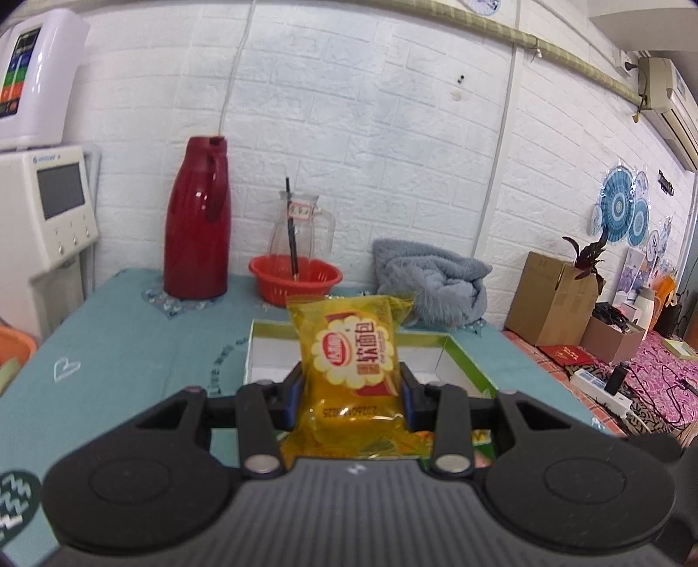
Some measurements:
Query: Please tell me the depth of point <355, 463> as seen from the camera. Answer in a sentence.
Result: I'd say 6.1 centimeters.
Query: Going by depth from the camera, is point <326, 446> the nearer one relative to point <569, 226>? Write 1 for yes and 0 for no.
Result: 1
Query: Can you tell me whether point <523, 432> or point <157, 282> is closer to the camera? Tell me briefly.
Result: Looks like point <523, 432>.
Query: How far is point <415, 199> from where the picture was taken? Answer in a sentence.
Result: It's 74.0 centimeters away.
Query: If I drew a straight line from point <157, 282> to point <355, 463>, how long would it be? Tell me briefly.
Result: Straight line: 66.4 centimeters.
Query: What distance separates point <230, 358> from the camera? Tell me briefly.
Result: 41.2 centimeters, roughly.
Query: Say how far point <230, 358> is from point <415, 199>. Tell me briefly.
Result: roughly 54.5 centimeters
